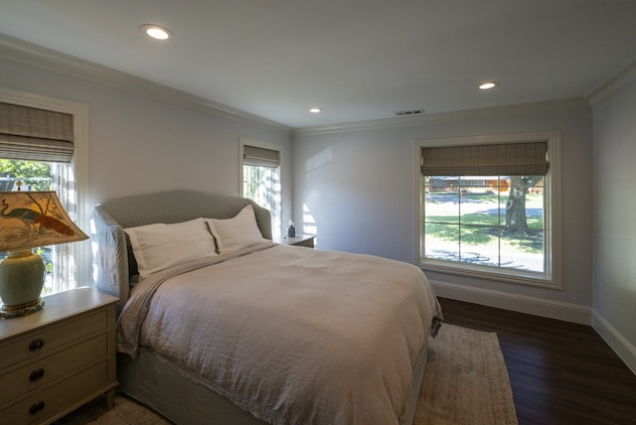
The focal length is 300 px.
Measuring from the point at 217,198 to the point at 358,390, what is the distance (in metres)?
2.69

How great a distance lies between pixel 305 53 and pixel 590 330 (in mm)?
3832

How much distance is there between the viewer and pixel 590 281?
3.18 metres

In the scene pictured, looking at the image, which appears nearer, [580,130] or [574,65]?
[574,65]

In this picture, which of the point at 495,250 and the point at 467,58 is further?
the point at 495,250

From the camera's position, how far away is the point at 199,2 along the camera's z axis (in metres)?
1.55

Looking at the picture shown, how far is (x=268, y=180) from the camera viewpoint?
14.7 ft

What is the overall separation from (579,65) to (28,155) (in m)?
4.16

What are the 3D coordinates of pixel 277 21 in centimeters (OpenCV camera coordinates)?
(-24, -112, 173)

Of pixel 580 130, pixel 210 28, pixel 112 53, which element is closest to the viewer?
pixel 210 28

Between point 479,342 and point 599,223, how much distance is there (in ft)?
5.75

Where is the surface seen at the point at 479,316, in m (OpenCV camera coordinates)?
(1.83, 1.18, 3.35)

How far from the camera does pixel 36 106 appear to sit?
2076mm

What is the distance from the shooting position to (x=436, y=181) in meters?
4.02

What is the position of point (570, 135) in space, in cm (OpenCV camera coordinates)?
(272, -83, 321)

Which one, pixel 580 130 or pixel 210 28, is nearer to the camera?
pixel 210 28

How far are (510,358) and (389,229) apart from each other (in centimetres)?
200

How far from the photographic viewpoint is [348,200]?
14.5 feet

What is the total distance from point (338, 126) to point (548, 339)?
3490mm

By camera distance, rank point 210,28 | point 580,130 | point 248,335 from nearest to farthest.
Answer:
1. point 248,335
2. point 210,28
3. point 580,130

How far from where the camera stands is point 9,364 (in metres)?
1.47

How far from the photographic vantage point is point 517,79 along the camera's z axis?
2.60 m

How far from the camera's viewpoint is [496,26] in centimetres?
179
